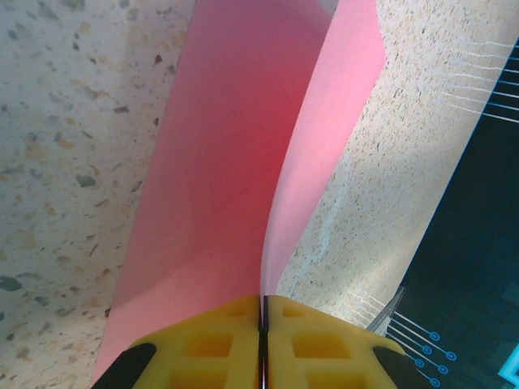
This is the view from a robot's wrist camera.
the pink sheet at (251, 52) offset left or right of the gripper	left: 0.4 cm
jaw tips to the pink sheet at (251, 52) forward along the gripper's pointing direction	3.0 cm
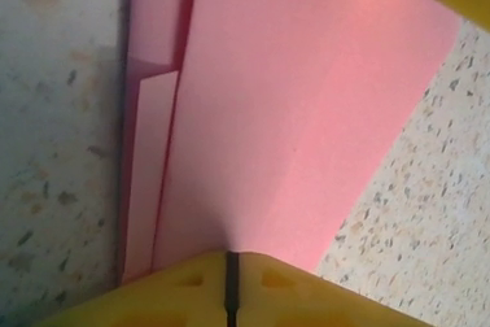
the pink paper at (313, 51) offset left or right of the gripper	right: 1.4 cm
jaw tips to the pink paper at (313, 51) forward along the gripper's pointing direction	1.6 cm
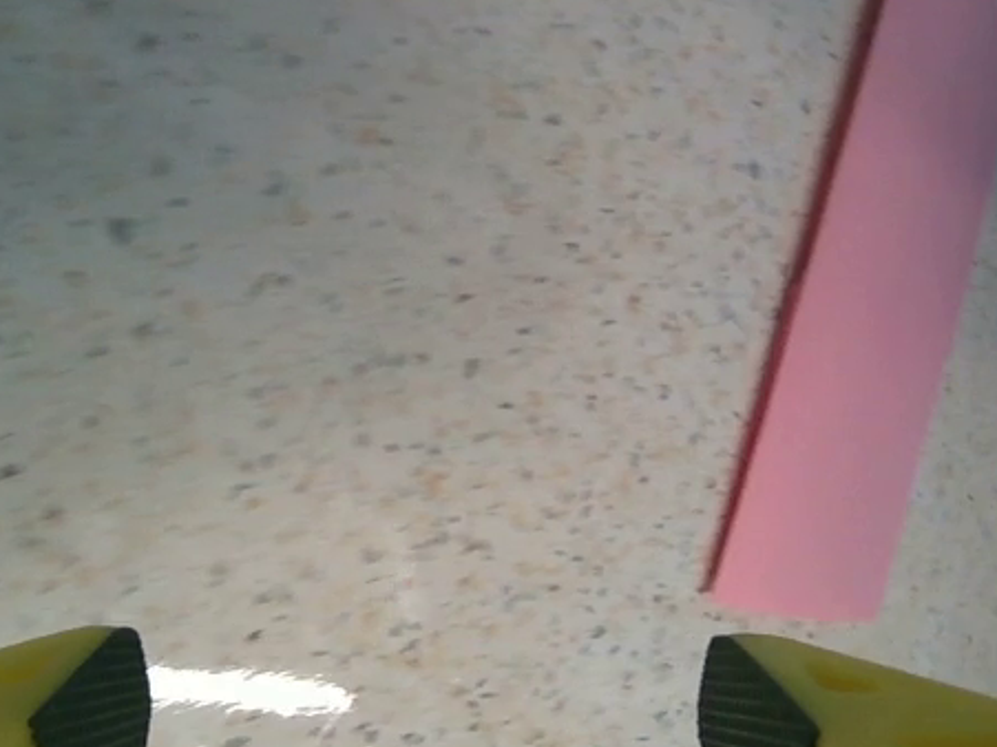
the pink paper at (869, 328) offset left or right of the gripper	right: 13.1 cm
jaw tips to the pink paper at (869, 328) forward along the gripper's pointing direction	16.3 cm
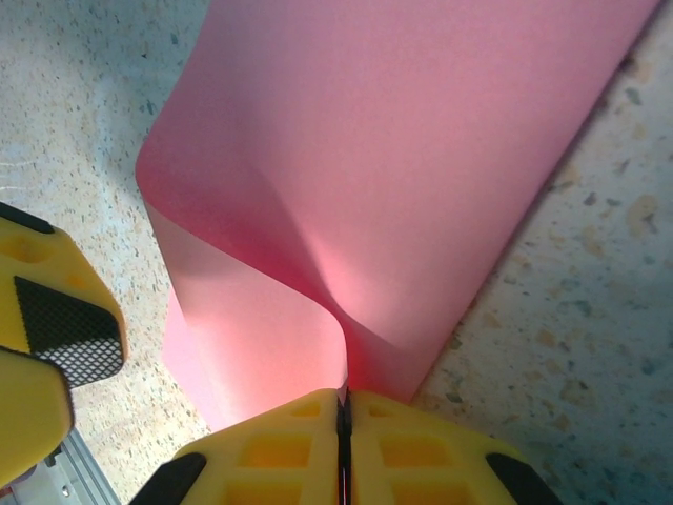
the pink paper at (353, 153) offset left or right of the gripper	right: 0.2 cm
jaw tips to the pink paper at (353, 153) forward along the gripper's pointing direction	1.7 cm
